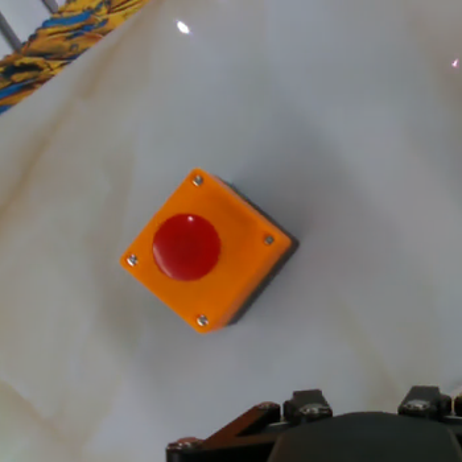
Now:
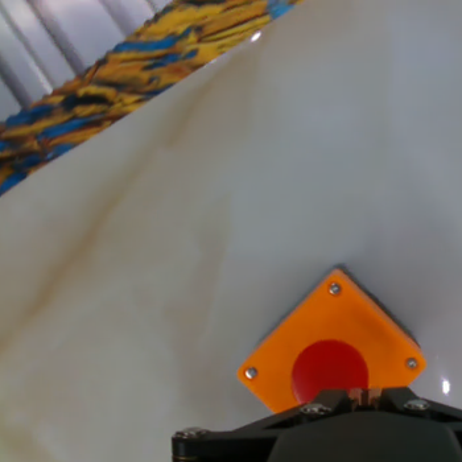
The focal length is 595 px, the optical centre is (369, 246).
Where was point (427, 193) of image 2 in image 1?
[302, 116]
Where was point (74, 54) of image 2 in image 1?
[13, 34]
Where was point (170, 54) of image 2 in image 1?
[86, 25]
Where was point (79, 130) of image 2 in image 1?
[16, 93]
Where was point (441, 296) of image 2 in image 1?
[322, 204]
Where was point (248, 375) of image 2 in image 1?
[130, 262]
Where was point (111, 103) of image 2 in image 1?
[41, 69]
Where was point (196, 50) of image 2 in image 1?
[106, 20]
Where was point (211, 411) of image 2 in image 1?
[127, 320]
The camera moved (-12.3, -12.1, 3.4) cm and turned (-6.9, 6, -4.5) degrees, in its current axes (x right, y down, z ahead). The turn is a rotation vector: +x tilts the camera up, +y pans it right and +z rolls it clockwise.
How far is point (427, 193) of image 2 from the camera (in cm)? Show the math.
Same point in image 1: (302, 116)
Lens distortion: small
Without the rotation = (302, 116) rotated by (6.9, -6, 4.5) degrees = (248, 28)
Shift in x = 248 − 427 = -179 px
Pixels from centre = 248 − 369 = -121 px
Depth = (focal length × move right − pixels from centre × move ahead) / shift = (595 × (-12.3) − (-121) × 3.4) / (-179) = (-7318.5 − (-411.4)) / (-179) = -6907.1 / (-179) = 38.6 cm
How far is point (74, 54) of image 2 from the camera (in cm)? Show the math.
Same point in image 1: (13, 34)
Lens distortion: small
Without the rotation = (13, 34) rotated by (6.9, -6, 4.5) degrees = (-79, -105)
Shift in y = -105 − 54 = -159 px
Pixels from centre = -105 − 246 = -351 px
Depth = (focal length × move down − pixels from centre × move ahead) / shift = (595 × (-12.1) − (-351) × 3.4) / (-159) = (-7199.5 − (-1193.4)) / (-159) = -6006.1 / (-159) = 37.8 cm
